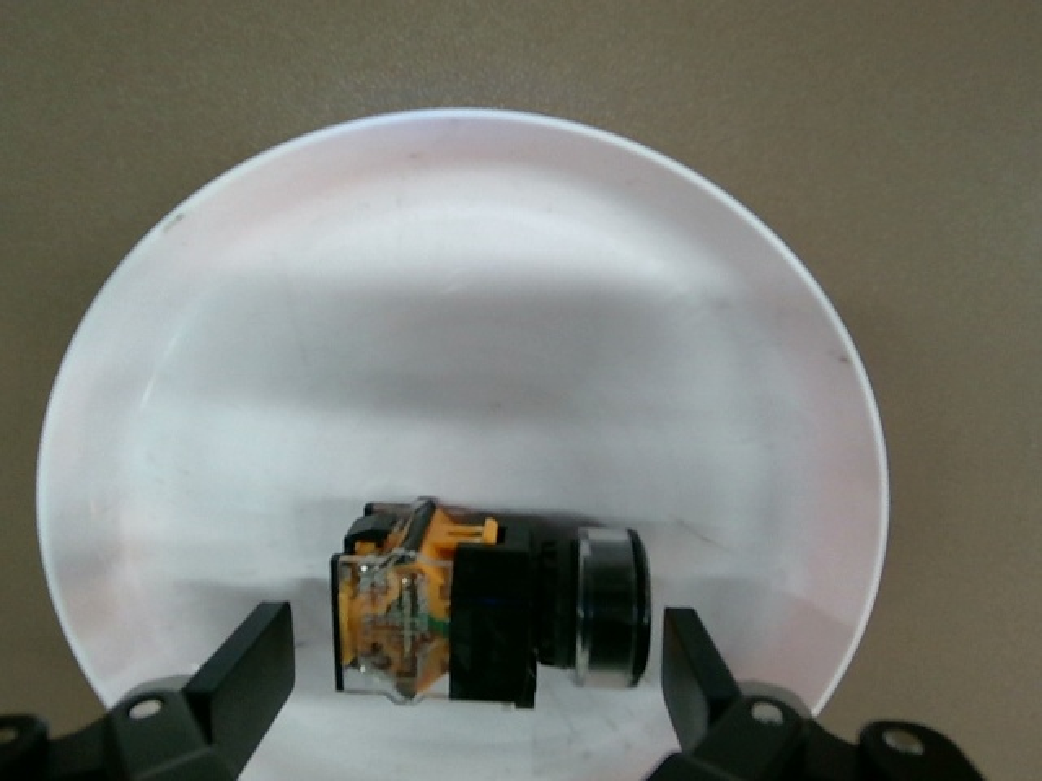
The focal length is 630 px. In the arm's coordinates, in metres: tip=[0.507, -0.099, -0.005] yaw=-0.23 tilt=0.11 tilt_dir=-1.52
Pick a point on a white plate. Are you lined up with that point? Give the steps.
White plate: pixel (468, 308)
Where the gripper would land: (483, 622)
Offset right in the image ≈ -0.001 m
Offset up in the image ≈ 0.082 m
Image right, in the arm's axes = (cos(yaw), sin(yaw)) = (cos(-0.23), sin(-0.23)) = (0.974, -0.228)
Image up, in the arm's axes = (-sin(yaw), cos(yaw)) = (0.228, 0.974)
Move = offset right * image right + offset up * image up = -0.001 * (0.974, -0.228) + 0.082 * (0.228, 0.974) = (0.018, 0.080) m
Target = tip + move = (0.507, -0.099) + (0.018, 0.080) = (0.525, -0.019) m
Distance to move = sqrt(0.018^2 + 0.080^2) = 0.082 m
Lined up (within 0.02 m)? 0.082 >= 0.02, so no
